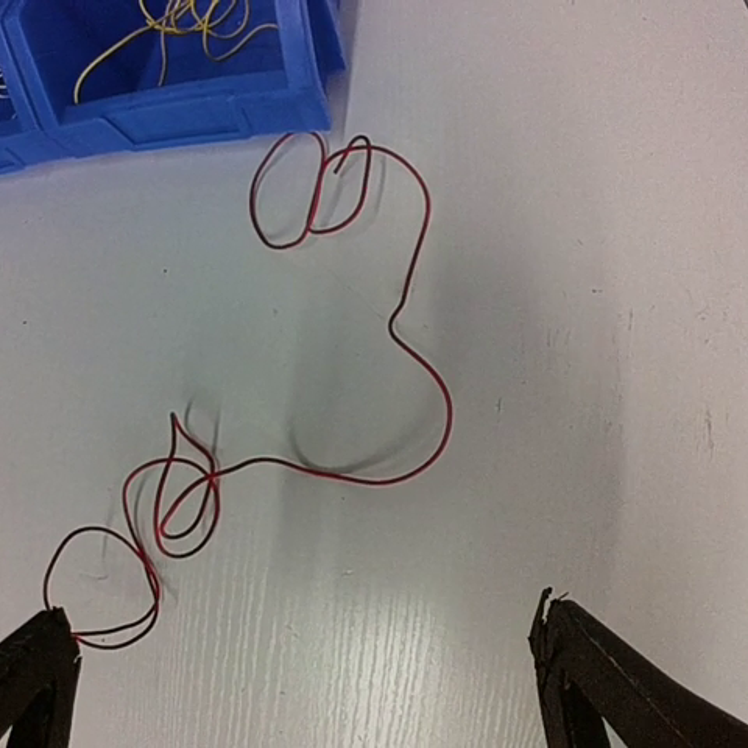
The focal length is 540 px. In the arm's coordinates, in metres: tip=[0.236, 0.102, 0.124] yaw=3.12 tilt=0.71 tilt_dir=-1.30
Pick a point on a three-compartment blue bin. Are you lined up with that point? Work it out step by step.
Three-compartment blue bin: pixel (179, 112)
Going straight down, the gripper lands at: (377, 559)
Error right in the image ~ -0.079 m
Error up in the image ~ 0.205 m
Image right, in the arm's axes = (cos(yaw), sin(yaw)) = (cos(3.12), sin(3.12)) = (-1.000, 0.022)
Image up, in the arm's axes = (-sin(yaw), cos(yaw)) = (-0.022, -1.000)
Move = error right * image right + error up * image up = -0.079 * (-1.000, 0.022) + 0.205 * (-0.022, -1.000) = (0.074, -0.207) m
New position = tip + move = (0.236, 0.102) + (0.074, -0.207) = (0.310, -0.105) m
Length of the move = sqrt(0.074**2 + (-0.207)**2) = 0.220 m
Lined up (within 0.02 m)? 0.220 >= 0.02, so no
